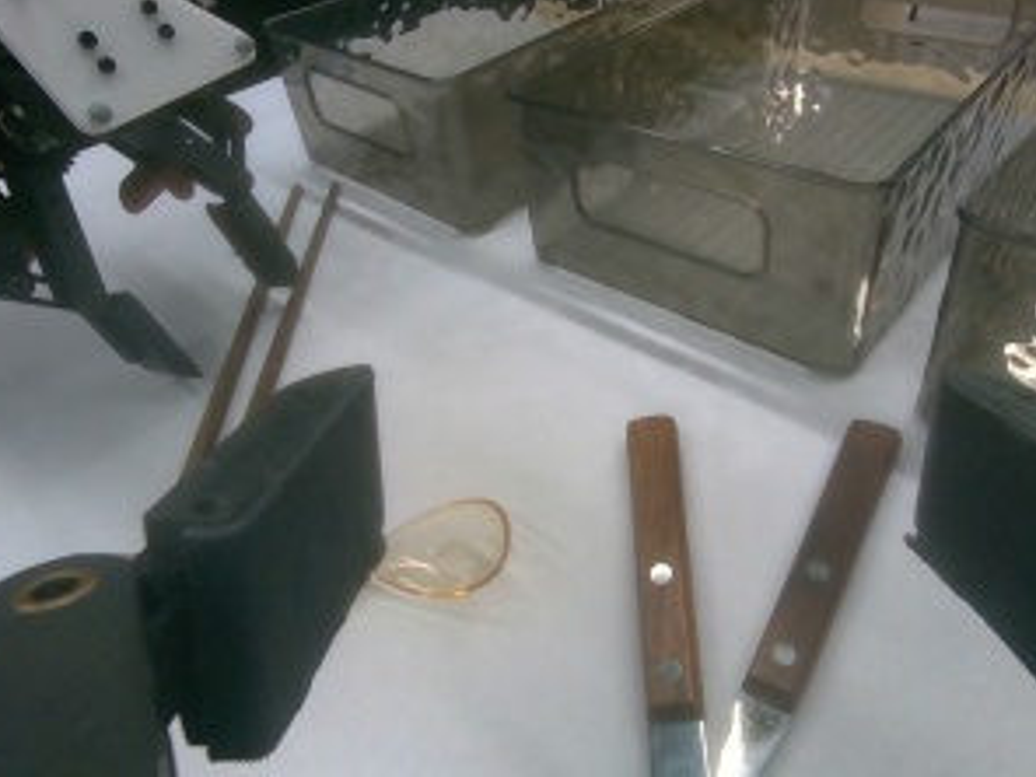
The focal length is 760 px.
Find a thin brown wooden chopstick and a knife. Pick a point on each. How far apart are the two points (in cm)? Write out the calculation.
Thin brown wooden chopstick: at (222, 393), depth: about 29.3 cm
Knife: at (813, 586), depth: about 19.8 cm
Offset in the image plane: about 20.4 cm
Depth offset = 29.3 - 19.8 = 9.5 cm
Total distance = sqrt(offset in the image plane^2 + depth offset^2) = sqrt(20.4^2 + 9.5^2) = 22.5 cm
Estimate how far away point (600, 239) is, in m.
0.306
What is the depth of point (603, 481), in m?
0.244
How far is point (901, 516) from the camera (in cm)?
22.4
